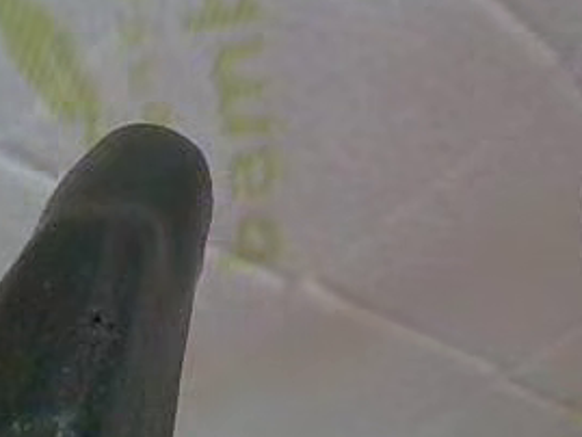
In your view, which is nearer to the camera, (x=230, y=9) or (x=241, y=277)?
(x=230, y=9)

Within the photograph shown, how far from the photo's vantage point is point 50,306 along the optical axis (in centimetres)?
6.6

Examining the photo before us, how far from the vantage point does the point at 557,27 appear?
0.211 m

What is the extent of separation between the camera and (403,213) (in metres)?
0.252

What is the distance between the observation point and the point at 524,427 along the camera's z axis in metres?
0.355

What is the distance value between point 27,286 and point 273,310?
0.207m

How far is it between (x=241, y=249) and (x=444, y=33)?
0.086 m

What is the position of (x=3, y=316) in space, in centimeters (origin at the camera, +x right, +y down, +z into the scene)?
(-2.1, 0.7, 6.6)

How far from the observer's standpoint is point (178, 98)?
0.691ft

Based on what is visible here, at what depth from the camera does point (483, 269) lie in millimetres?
275

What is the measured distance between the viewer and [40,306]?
0.066 m

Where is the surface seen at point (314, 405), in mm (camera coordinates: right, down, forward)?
(8, 65, 317)

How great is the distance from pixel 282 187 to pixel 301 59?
0.137 feet

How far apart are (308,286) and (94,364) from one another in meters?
0.207

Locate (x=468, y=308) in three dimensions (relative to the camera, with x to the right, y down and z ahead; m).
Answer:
(0.058, 0.029, 0.289)

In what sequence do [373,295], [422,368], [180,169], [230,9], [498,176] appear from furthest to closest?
[422,368] → [373,295] → [498,176] → [230,9] → [180,169]

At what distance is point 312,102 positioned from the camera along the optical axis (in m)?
0.218

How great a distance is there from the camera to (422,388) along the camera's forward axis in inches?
12.62

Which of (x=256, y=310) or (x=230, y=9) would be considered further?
(x=256, y=310)

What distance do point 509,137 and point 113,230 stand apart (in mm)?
178

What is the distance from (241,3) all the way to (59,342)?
0.143m

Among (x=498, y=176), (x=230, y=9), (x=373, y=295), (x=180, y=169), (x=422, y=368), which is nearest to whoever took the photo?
(x=180, y=169)
